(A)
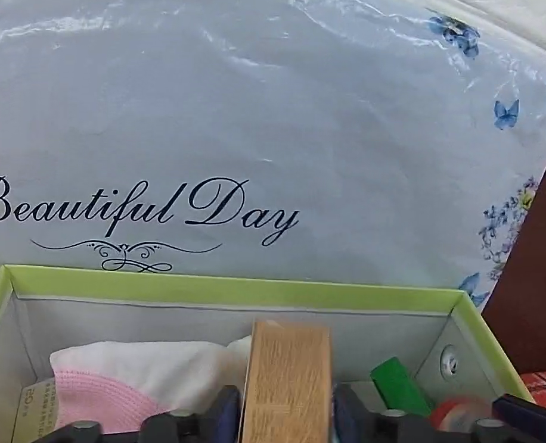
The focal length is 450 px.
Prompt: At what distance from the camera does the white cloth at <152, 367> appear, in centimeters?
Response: 15.7

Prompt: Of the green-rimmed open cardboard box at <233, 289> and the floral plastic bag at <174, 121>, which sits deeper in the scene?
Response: green-rimmed open cardboard box

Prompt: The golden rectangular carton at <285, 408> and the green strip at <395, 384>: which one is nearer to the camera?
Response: golden rectangular carton

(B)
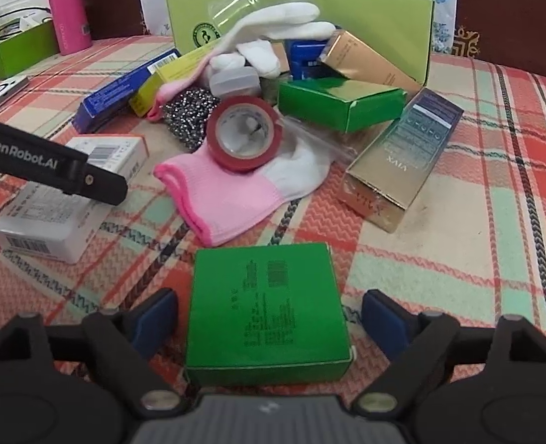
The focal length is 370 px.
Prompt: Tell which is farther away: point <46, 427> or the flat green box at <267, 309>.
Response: flat green box at <267, 309>

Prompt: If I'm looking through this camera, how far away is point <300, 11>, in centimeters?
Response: 25.7

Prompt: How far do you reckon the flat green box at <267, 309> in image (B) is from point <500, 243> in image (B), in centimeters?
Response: 14.5

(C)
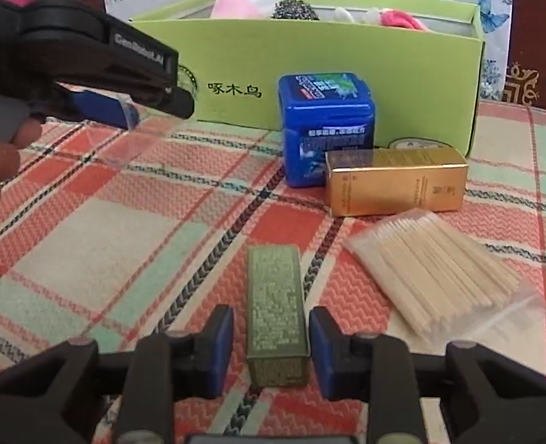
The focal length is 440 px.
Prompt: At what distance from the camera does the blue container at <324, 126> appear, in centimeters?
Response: 24.9

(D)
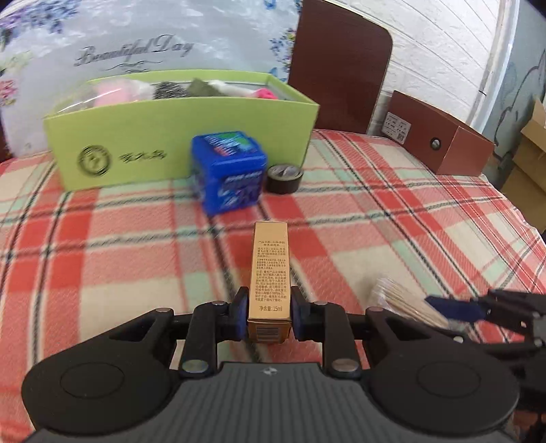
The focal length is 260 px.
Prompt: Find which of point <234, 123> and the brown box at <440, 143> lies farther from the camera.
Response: brown box at <440, 143>

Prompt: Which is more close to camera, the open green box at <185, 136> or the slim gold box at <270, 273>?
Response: slim gold box

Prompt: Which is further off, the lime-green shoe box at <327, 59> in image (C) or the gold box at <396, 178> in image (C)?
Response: lime-green shoe box

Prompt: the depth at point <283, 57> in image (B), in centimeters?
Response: 26.1

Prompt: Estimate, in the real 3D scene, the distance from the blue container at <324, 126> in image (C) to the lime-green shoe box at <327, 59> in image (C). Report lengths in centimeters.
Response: 6.5

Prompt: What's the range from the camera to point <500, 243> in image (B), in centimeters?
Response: 18.5

